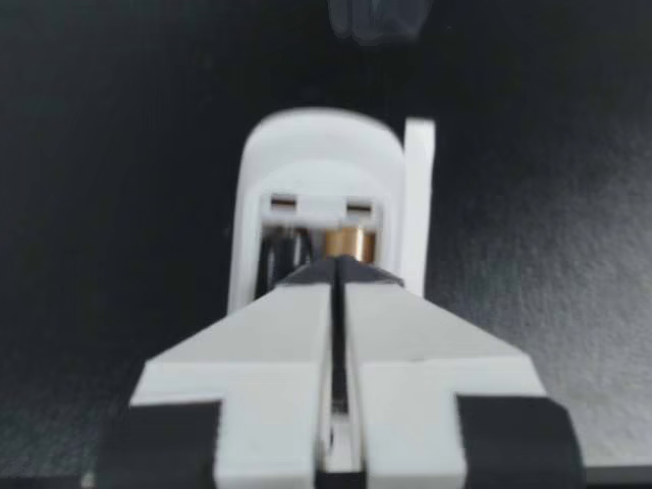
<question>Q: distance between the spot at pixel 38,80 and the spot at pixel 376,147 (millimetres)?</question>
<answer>About 102 mm.</answer>
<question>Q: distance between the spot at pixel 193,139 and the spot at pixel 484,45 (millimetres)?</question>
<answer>About 93 mm.</answer>
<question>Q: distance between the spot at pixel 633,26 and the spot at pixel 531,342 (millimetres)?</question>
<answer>About 103 mm.</answer>
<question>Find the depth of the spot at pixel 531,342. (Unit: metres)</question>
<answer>About 0.191 m.</answer>
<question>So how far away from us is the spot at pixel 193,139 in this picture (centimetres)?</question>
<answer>About 19.2 cm.</answer>
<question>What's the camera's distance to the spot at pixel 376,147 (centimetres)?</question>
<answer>About 18.6 cm.</answer>
